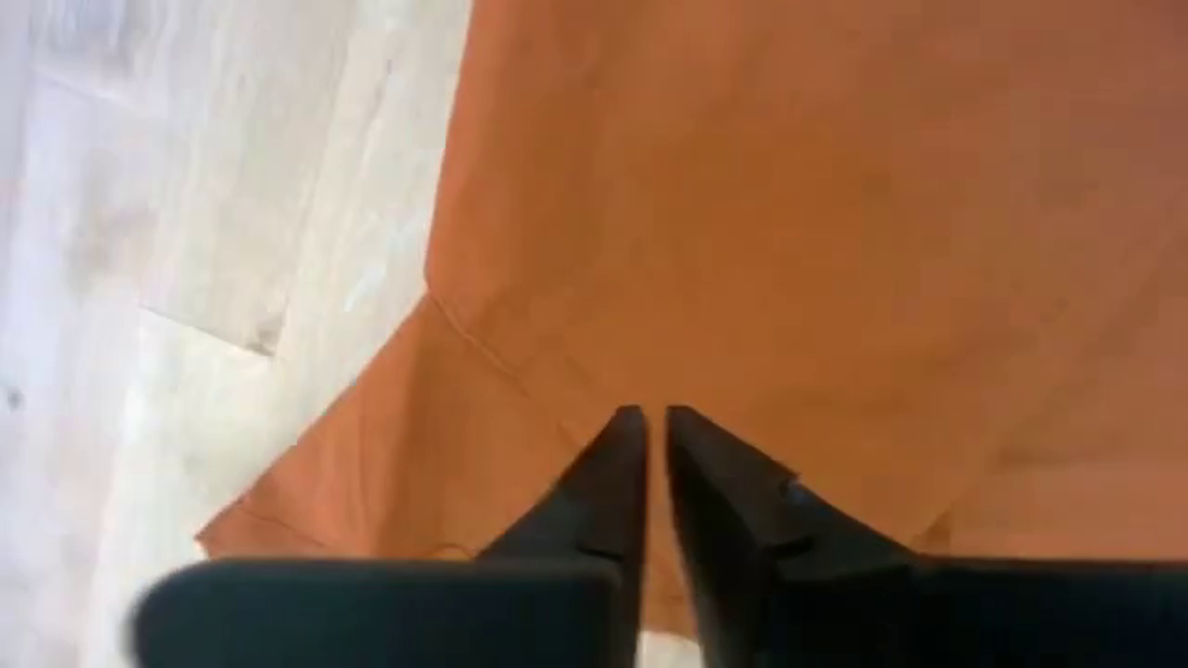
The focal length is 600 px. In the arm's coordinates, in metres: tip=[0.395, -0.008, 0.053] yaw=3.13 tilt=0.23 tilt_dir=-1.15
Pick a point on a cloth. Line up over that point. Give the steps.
Cloth: at (810, 221)
Spot straight below the gripper: (656, 377)
Error right in the picture ≈ 0.039 m
Error up in the picture ≈ 0.042 m
Picture right, in the arm's axes = (cos(yaw), sin(yaw)) = (cos(3.13), sin(3.13)) = (-1.000, 0.012)
Picture up, in the arm's axes = (-sin(yaw), cos(yaw)) = (-0.012, -1.000)
Move = error right · picture right + error up · picture up = 0.039 · (-1.000, 0.012) + 0.042 · (-0.012, -1.000) = (-0.040, -0.042) m
Goal = tip + move = (0.395, -0.008) + (-0.040, -0.042) = (0.355, -0.050) m
Distance to move = √((-0.040)² + (-0.042)²) = 0.058 m
Lined up to begin with (within 0.02 m)? 0.058 ≥ 0.02, so no
